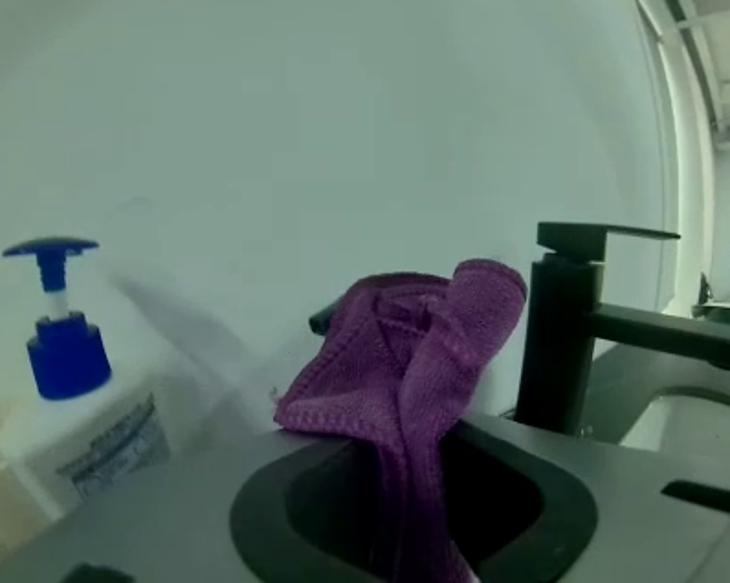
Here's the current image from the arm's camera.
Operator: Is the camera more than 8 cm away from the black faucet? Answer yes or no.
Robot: yes
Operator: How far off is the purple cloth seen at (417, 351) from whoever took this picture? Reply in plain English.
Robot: Approximately 9.6 cm.
